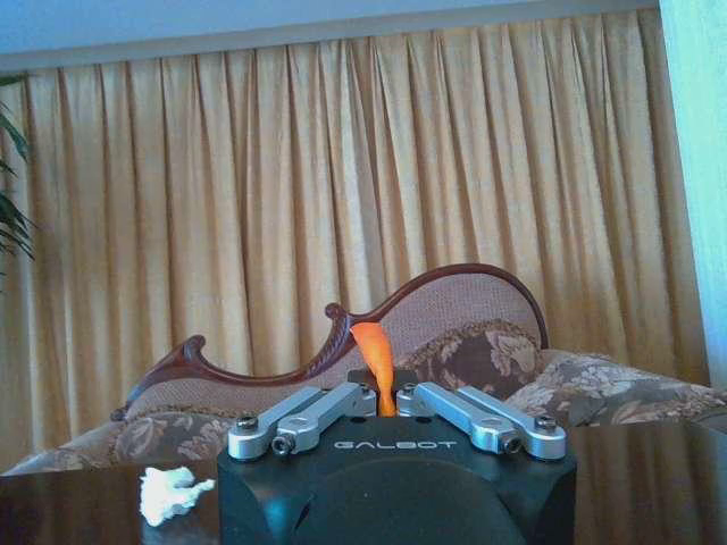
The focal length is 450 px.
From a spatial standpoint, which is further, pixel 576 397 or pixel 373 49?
pixel 373 49

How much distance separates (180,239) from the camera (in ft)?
7.63

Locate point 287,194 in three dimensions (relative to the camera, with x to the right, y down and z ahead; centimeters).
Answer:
(-36.9, -42.5, 232.4)

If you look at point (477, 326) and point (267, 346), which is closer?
point (477, 326)

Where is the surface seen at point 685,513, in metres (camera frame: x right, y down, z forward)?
(0.258, 0.188, 0.348)

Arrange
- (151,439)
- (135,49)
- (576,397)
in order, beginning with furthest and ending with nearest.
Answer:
1. (135,49)
2. (151,439)
3. (576,397)

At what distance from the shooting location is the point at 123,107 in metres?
2.35

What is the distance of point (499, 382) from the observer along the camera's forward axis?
1418mm

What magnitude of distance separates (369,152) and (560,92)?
1.07 metres

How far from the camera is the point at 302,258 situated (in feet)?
7.59

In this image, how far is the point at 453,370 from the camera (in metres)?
1.45

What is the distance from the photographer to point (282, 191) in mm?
2327

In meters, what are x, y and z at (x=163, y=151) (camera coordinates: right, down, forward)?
(-1.038, -0.661, 2.345)

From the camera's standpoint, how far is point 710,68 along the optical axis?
170.1 centimetres

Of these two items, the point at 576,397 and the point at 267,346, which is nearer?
the point at 576,397

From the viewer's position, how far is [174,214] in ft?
7.65

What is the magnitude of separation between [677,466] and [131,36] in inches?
98.43

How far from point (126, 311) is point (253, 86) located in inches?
53.69

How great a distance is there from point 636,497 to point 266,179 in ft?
7.24

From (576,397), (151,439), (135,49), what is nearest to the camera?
(576,397)

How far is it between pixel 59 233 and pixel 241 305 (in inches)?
41.28

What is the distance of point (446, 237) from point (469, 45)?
1046 mm

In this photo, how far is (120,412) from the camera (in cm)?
170.8
